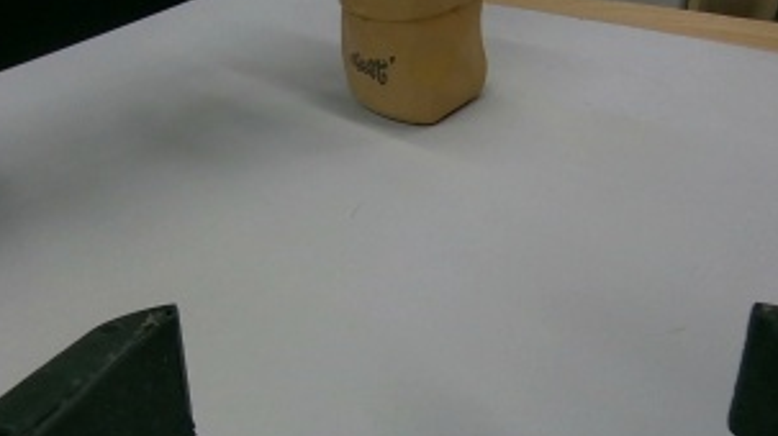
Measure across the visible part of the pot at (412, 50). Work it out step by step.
True size ≈ 7.9 cm
Edge pixels: (342, 52), (484, 52)
Size in the image = 484 − 342 = 142 px
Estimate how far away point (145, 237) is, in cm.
27.6
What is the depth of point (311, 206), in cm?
27.4
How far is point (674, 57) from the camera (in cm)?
33.2
